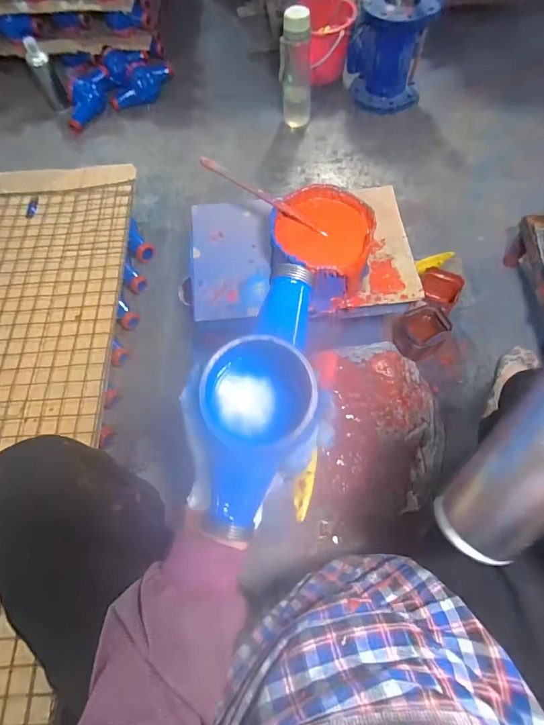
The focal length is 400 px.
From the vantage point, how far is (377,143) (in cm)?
116.5

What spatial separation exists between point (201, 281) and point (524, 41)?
51.94 inches

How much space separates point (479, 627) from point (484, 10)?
164.1cm

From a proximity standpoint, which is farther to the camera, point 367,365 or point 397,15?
point 397,15

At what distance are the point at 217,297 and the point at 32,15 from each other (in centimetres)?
117.7

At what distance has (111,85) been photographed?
121.4cm

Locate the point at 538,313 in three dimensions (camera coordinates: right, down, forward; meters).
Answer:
(0.596, -0.111, 0.901)

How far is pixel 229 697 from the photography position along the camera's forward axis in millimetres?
353

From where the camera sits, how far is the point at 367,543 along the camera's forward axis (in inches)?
29.02

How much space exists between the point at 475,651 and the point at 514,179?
1.199 m

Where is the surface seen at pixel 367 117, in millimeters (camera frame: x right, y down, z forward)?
(281, -723, 1188)

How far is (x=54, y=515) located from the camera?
1.233ft

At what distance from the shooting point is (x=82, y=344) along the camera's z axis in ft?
2.663

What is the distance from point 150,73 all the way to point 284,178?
53.8 cm

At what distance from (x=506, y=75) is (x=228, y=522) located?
1.603 m

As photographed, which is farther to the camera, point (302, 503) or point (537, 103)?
point (537, 103)

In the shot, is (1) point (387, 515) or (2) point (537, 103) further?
(2) point (537, 103)

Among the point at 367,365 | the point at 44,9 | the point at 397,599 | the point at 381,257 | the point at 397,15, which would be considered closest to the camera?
the point at 397,599

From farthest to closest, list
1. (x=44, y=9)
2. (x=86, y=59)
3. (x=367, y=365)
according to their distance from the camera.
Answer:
(x=86, y=59) → (x=44, y=9) → (x=367, y=365)

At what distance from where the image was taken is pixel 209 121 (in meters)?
1.214

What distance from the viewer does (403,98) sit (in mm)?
1179

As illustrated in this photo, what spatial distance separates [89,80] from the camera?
118.2 centimetres

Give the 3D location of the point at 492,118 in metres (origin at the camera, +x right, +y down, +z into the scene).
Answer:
(0.680, -0.752, 1.239)
